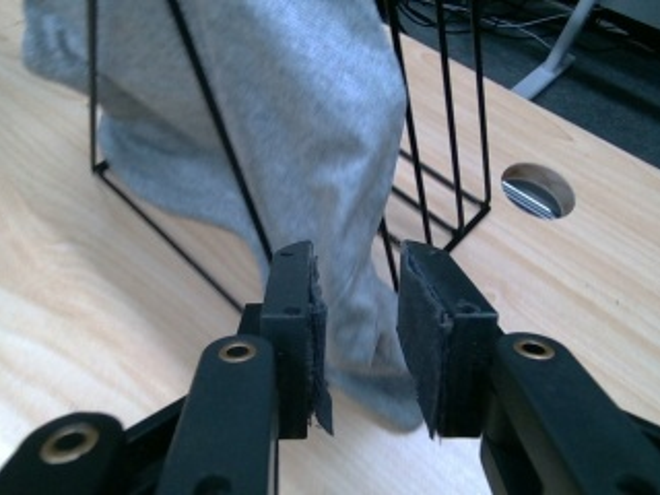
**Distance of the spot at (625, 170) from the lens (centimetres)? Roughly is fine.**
Approximately 32 centimetres.

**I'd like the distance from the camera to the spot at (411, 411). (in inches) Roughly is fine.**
It's about 8 inches away.

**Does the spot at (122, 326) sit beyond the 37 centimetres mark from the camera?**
No.

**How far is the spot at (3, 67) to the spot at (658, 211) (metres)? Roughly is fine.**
About 0.47 metres, straight-line.

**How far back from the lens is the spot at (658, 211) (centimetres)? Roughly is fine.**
Close to 30 centimetres.

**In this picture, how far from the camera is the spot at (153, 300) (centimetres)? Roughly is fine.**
23 centimetres or so.

